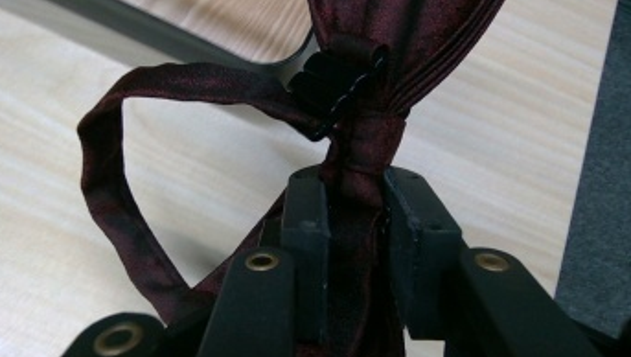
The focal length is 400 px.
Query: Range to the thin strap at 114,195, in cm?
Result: I'd estimate 14.0 cm.
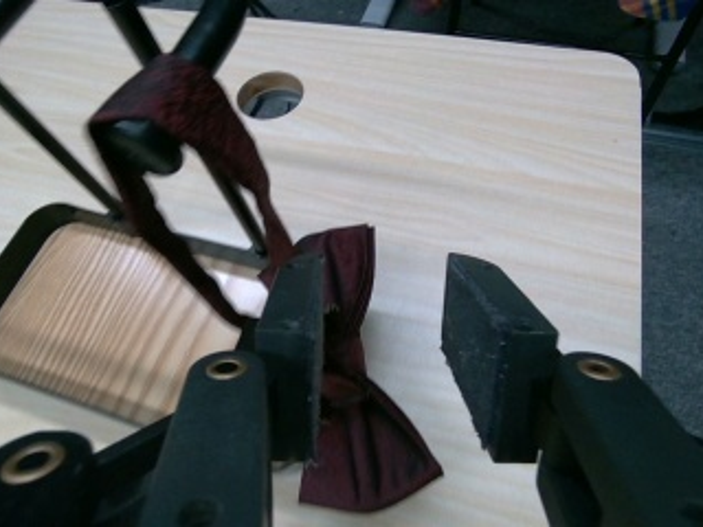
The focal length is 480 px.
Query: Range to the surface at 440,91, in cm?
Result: I'd estimate 33.5 cm.
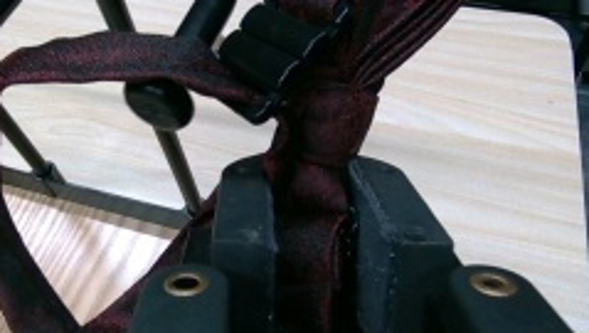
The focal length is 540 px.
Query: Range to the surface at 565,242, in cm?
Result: I'd estimate 28.7 cm.
